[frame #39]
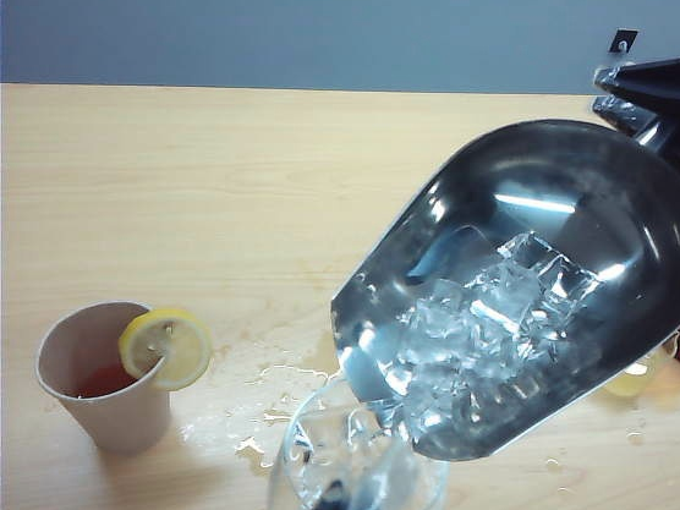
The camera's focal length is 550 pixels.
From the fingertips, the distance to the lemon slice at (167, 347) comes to 11.2 inches.
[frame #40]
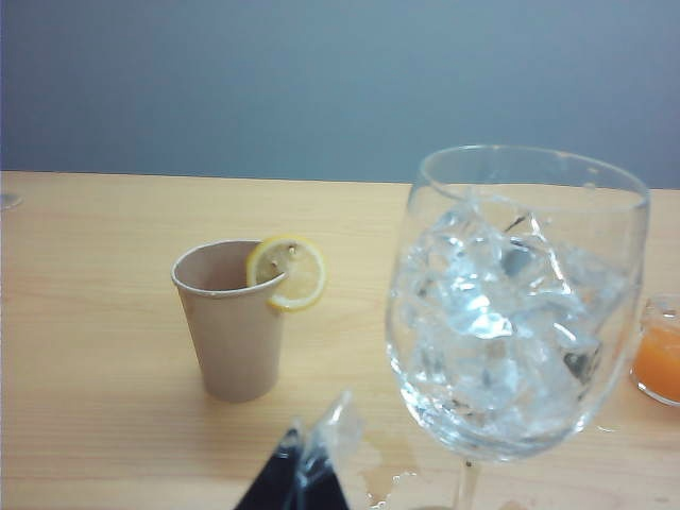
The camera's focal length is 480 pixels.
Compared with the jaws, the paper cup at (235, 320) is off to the left.
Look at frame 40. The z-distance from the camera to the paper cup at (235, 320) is 11.4 inches.
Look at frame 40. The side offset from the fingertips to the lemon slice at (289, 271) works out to 1.2 inches to the left.
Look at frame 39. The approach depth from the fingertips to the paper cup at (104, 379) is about 9.6 inches.
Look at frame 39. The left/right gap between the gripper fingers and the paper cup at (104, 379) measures 8.0 inches to the left.
